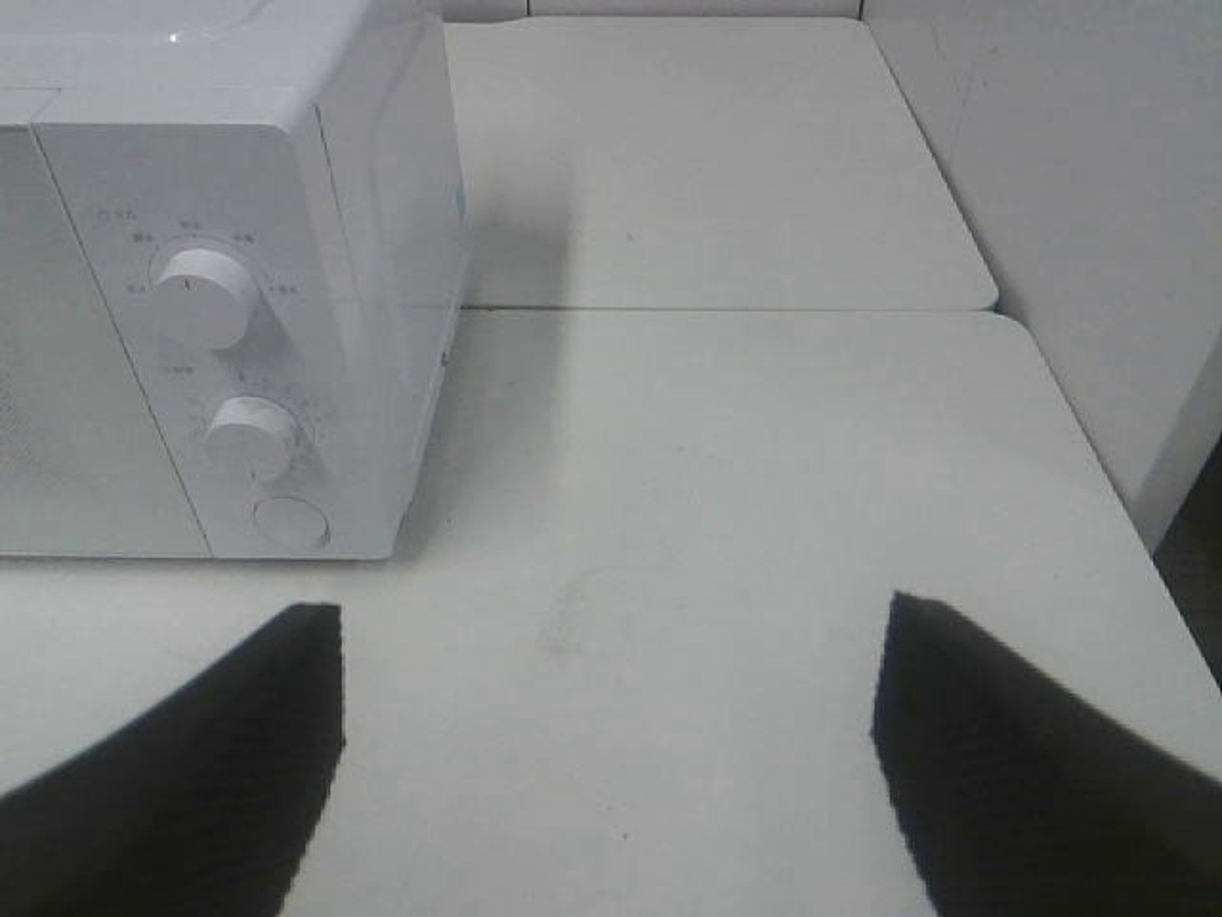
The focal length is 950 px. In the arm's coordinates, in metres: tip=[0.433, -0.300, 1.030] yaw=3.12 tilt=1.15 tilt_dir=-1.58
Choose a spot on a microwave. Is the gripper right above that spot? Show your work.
Microwave: pixel (235, 237)
Going straight down, the gripper lands: below the image
Offset right in the image ≈ -0.139 m
Offset up in the image ≈ 0.246 m
Image right, in the arm's axes = (cos(yaw), sin(yaw)) = (cos(3.12), sin(3.12)) = (-1.000, 0.022)
Image up, in the arm's axes = (-sin(yaw), cos(yaw)) = (-0.022, -1.000)
Move = offset right * image right + offset up * image up = -0.139 * (-1.000, 0.022) + 0.246 * (-0.022, -1.000) = (0.134, -0.249) m
Target = tip + move = (0.433, -0.300) + (0.134, -0.249) = (0.567, -0.549) m
Length of the move = sqrt(0.134^2 + (-0.249)^2) = 0.283 m
Lined up (within 0.02 m)? 0.283 >= 0.02, so no
